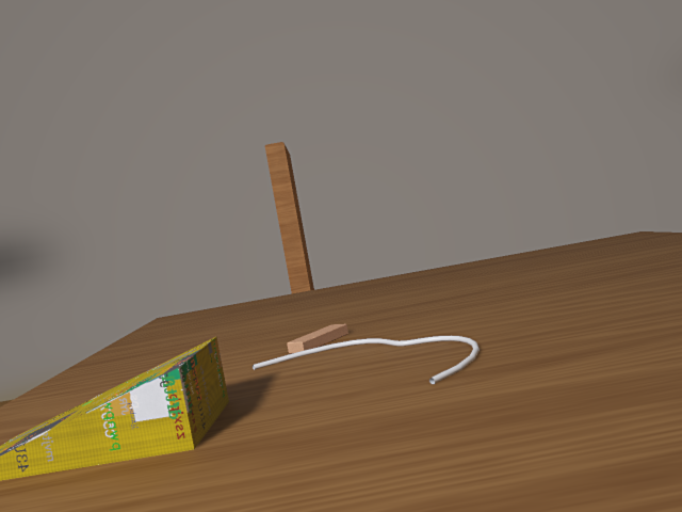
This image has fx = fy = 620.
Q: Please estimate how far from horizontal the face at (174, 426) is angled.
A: 90°
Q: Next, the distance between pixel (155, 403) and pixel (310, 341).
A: 26.0 cm
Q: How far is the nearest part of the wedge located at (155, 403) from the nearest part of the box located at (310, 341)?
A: 14.5 cm
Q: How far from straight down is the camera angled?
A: 87°
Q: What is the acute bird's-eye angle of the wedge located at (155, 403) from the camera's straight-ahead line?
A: 87°
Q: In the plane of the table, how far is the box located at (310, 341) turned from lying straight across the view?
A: 54°
